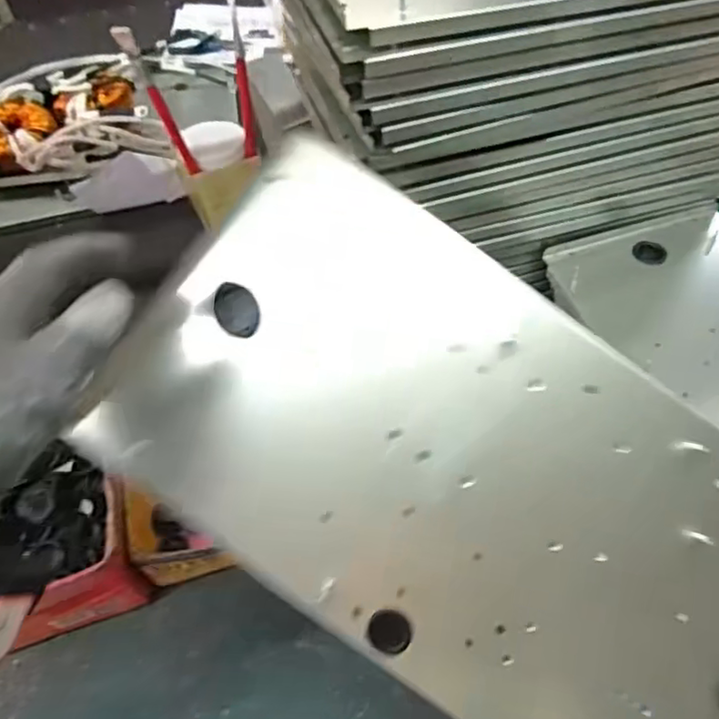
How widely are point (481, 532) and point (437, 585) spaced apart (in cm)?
4.5

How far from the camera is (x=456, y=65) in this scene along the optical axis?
1.791 feet

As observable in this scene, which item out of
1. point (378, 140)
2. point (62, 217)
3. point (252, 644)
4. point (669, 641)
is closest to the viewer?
point (669, 641)

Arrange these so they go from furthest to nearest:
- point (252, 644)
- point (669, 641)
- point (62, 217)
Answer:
point (62, 217) > point (252, 644) > point (669, 641)

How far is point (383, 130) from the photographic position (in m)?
0.552

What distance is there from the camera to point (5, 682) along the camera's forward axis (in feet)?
2.074

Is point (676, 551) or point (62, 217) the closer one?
point (676, 551)

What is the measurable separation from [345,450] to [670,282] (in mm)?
532

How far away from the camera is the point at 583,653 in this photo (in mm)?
384

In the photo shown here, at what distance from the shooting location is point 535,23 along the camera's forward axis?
53.9 cm

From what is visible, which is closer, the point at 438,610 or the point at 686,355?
the point at 438,610

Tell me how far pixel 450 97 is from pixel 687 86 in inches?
11.96

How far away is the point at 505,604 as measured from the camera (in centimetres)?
39.3

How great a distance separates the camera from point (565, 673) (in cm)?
38.2

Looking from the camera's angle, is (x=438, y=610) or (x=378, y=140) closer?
(x=438, y=610)

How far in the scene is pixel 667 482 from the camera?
0.393 m

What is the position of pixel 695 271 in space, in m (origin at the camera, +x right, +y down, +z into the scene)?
(0.422, -0.111, 0.733)

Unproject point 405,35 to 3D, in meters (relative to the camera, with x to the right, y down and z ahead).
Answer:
(0.040, -0.259, 0.513)

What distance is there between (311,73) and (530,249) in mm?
313

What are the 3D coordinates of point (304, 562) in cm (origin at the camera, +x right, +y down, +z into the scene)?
(-3.3, 13.1, 40.4)

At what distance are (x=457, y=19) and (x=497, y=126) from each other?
122 millimetres

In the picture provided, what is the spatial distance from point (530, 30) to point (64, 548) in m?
0.674

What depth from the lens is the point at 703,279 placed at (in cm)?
72.2
